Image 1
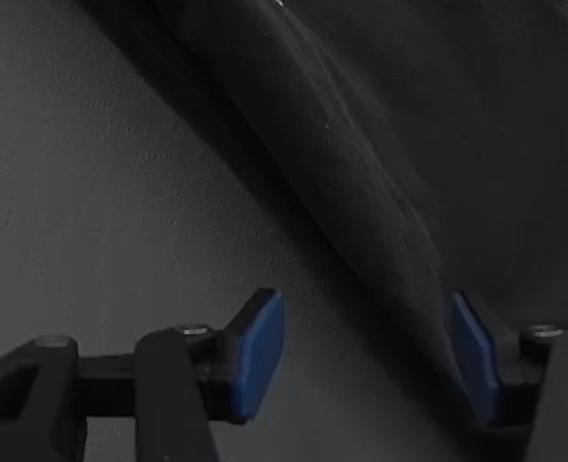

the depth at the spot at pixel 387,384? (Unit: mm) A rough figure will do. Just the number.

221

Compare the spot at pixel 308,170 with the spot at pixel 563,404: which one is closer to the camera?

spot at pixel 563,404

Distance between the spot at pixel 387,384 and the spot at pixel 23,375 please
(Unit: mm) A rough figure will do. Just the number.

155

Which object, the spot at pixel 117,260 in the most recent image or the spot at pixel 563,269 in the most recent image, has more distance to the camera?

spot at pixel 563,269 in the most recent image

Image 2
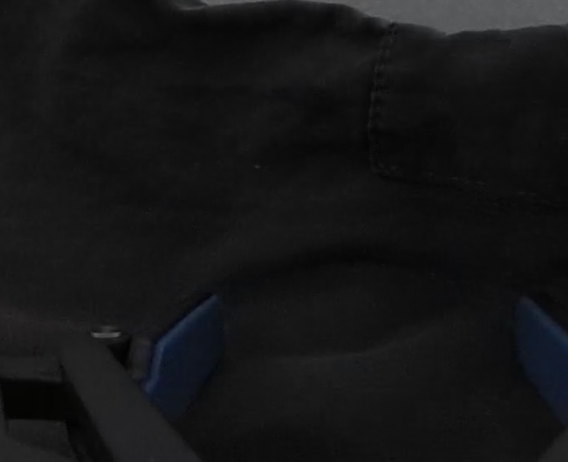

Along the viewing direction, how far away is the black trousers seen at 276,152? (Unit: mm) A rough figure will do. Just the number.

167

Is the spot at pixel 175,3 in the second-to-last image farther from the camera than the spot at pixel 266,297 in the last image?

Yes.

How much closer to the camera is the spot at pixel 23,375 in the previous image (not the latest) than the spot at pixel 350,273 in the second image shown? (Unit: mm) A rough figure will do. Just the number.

65

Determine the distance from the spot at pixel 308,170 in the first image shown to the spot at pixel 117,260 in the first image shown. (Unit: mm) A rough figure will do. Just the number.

69

